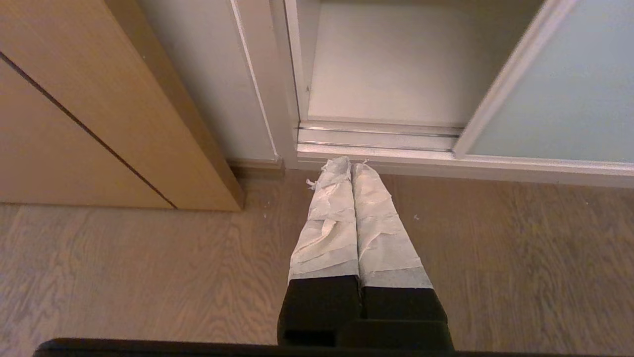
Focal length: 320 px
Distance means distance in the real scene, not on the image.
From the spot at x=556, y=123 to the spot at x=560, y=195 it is 10 in.
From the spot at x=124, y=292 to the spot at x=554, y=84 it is 36 in.
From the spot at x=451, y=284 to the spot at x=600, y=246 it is 14 in.
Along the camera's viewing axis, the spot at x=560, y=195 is 31 in out.
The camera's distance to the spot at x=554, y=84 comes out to 21 in.
